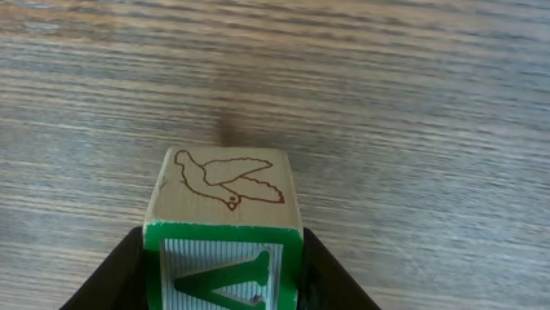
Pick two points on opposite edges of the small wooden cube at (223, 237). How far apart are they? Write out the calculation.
Actual size ~ 3.0 cm
Edge pixels: (143, 237), (302, 237)
Size in pixels = 302 - 143 = 159 px
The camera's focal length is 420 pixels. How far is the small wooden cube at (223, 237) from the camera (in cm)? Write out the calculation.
Distance from the camera = focal length * actual size / size in pixels = 420 * 3.0 / 159 = 7.9 cm
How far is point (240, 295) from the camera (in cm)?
8.2
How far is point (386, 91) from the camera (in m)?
0.114
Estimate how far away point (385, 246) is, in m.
0.134
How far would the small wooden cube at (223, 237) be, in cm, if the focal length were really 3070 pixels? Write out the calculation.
Distance from the camera = focal length * actual size / size in pixels = 3070 * 3.0 / 159 = 57.9 cm
